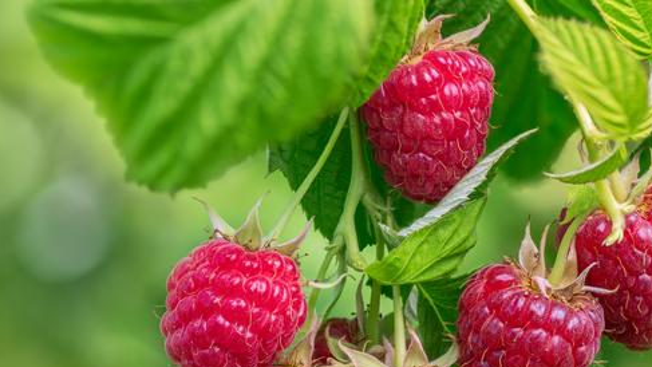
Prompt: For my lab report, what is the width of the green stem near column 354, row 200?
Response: 0.2 centimetres

